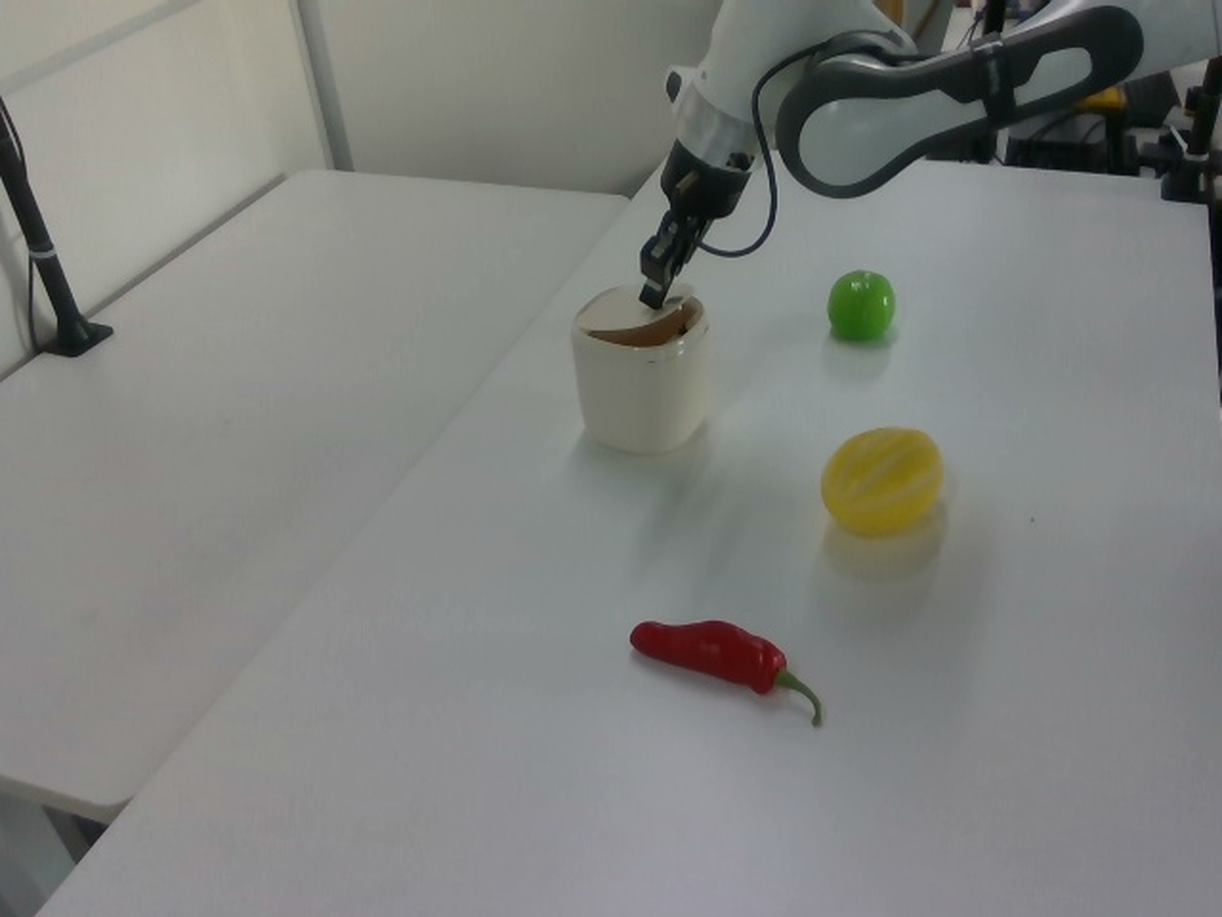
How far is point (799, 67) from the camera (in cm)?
94.0
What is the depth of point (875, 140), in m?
0.858
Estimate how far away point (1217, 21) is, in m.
0.806
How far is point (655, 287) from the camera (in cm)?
112.6
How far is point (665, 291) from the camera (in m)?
1.134
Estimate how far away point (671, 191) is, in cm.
104.0
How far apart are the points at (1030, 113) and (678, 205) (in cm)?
31.5
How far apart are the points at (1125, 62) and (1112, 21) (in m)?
0.030
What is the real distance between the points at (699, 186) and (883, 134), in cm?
20.5
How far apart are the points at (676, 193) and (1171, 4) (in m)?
0.409
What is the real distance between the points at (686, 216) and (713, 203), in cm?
2.7
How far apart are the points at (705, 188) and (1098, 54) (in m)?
0.335
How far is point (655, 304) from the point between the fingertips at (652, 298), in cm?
1.2
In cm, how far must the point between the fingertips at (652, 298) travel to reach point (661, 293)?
2.1
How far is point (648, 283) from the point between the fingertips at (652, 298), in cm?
2.9
